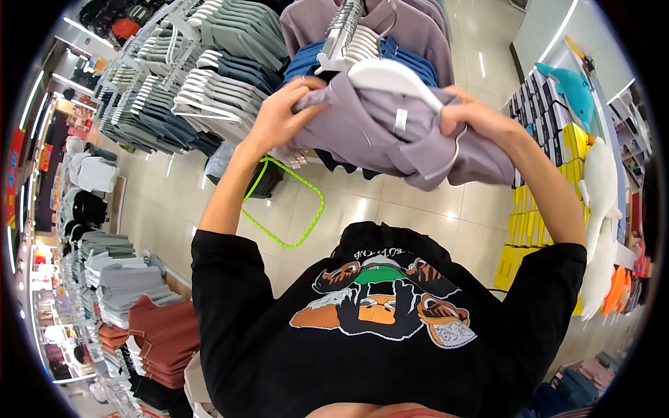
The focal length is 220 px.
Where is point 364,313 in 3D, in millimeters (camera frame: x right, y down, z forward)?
(40, 131, 243)

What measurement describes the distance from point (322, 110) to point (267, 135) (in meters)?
0.093

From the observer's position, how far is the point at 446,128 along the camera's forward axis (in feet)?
0.678

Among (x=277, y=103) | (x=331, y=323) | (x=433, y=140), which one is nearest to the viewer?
(x=433, y=140)

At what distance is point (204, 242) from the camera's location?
0.318 metres

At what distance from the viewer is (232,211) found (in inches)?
13.36

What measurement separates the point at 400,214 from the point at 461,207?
1.543 ft

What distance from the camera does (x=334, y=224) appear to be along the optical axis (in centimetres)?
152.5

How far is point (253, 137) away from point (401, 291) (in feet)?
1.066

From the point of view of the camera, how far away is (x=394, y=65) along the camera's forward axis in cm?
18.2

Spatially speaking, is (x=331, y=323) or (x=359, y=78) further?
(x=331, y=323)

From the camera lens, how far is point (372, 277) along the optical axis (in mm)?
336

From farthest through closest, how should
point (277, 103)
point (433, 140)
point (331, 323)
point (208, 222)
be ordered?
point (208, 222), point (277, 103), point (331, 323), point (433, 140)

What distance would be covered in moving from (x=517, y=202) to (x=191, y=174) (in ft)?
9.845

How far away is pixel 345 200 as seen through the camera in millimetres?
1533

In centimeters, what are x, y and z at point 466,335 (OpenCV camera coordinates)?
(15.7, 14.8, 18.1)

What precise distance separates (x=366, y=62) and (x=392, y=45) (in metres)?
0.362

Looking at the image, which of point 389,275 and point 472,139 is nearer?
point 472,139

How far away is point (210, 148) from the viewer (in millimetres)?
1118

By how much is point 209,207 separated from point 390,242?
38.3cm

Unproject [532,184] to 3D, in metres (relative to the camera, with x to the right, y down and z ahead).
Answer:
(0.281, -0.034, 0.199)

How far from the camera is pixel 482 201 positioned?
132.5 centimetres
